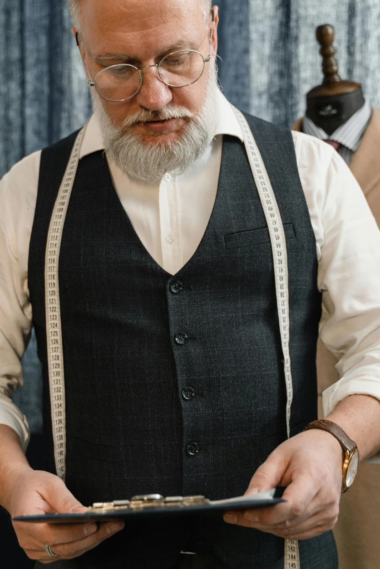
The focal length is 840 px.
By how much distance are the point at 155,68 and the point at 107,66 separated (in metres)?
0.07

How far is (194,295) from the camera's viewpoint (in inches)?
46.6

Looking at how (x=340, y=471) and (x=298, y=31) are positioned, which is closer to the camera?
(x=340, y=471)

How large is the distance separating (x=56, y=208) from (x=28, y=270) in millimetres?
103

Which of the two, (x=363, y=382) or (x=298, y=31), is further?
(x=298, y=31)

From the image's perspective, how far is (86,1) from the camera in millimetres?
1214

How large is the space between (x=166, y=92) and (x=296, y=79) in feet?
3.82

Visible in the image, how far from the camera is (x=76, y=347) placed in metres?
1.23

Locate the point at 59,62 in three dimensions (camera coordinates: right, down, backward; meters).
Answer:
(-0.40, -0.68, -2.54)

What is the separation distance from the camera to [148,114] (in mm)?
1210

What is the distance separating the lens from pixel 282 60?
2297mm

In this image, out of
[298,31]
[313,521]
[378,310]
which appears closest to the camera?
[313,521]

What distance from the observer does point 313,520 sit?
1032mm

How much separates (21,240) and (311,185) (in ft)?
1.47

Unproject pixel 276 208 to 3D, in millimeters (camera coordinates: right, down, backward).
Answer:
(125, -111, -1229)

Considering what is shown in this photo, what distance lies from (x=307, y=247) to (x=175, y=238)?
0.19 m

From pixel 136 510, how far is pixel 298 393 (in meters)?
0.39

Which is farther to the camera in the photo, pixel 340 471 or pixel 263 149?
pixel 263 149

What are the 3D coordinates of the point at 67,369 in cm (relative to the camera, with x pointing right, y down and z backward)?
(-18, 13, -124)

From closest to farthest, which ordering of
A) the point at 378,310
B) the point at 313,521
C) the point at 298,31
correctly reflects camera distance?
1. the point at 313,521
2. the point at 378,310
3. the point at 298,31

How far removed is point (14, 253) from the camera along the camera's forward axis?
4.22ft

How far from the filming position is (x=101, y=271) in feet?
3.95

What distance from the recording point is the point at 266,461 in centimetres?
104
